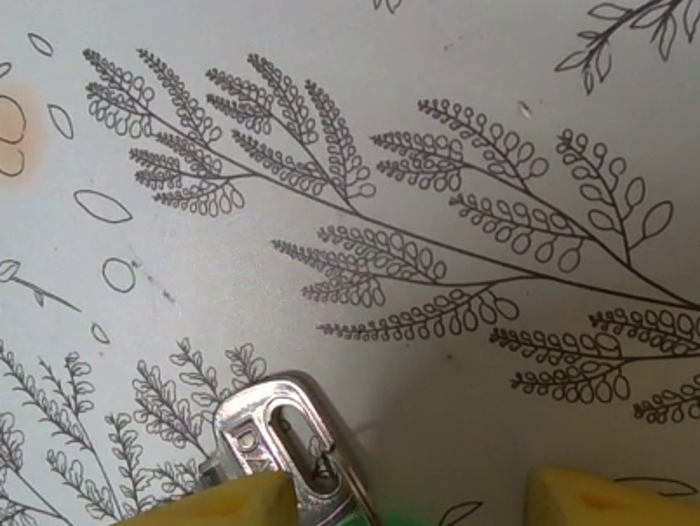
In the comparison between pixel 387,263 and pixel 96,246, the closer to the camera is pixel 387,263.
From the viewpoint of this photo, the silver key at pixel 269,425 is 106 mm away.
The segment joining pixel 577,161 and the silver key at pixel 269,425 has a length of 60 mm.
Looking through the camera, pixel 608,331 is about 84 mm away.
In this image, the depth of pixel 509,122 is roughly 83 mm.
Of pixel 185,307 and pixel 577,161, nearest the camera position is pixel 577,161.
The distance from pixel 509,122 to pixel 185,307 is 58 mm.
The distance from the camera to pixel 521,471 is 93 mm.
